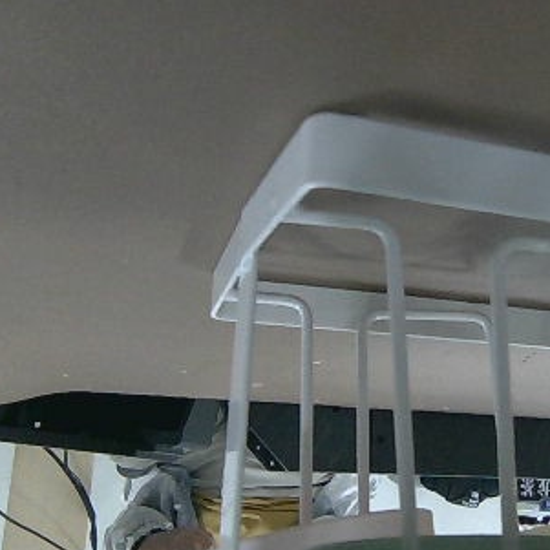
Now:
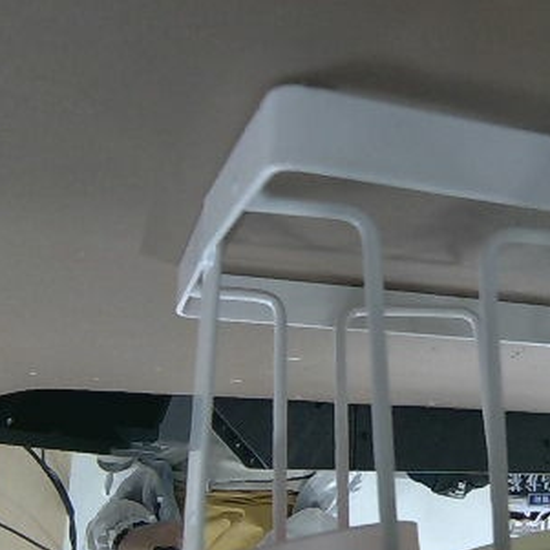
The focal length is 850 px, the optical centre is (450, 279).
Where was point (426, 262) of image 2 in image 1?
[443, 269]
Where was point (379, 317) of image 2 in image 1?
[400, 320]
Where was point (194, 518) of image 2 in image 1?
[233, 500]
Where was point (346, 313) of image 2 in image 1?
[367, 317]
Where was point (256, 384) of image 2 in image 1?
[278, 387]
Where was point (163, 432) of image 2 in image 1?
[186, 434]
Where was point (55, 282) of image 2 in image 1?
[97, 287]
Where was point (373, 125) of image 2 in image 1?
[399, 147]
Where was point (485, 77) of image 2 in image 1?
[498, 105]
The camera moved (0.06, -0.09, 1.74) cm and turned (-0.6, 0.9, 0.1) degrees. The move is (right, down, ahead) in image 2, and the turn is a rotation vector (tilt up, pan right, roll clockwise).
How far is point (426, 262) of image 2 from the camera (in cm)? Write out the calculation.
Match in image 1: (443, 269)
Lens distortion: small
Corrected for the turn = (443, 269) rotated by (0.6, -0.9, -0.1) degrees = (430, 260)
Disparity in x = 430 − 426 = 4 px, too small to triangulate
Depth ≈ 24.0 cm
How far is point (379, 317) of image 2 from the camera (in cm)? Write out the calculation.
Match in image 1: (400, 320)
Lens distortion: small
Corrected for the turn = (400, 320) rotated by (0.6, -0.9, -0.1) degrees = (387, 311)
Disparity in x = 387 − 379 = 8 px, too small to triangulate
Depth ≈ 16.3 cm
